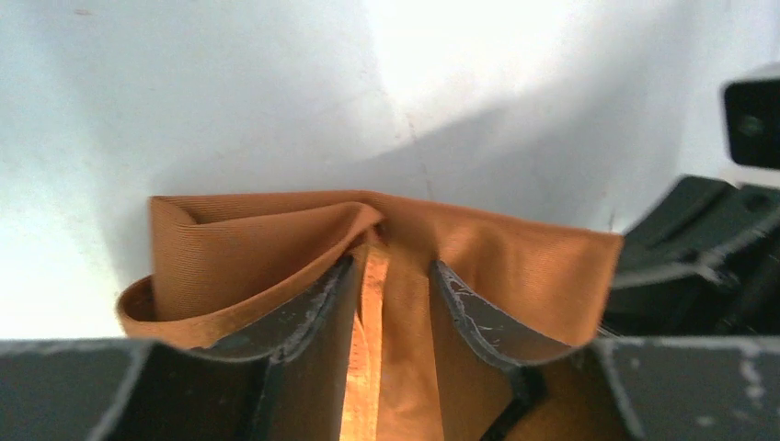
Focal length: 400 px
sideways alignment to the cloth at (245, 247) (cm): 4.4 left
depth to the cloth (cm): 12.3
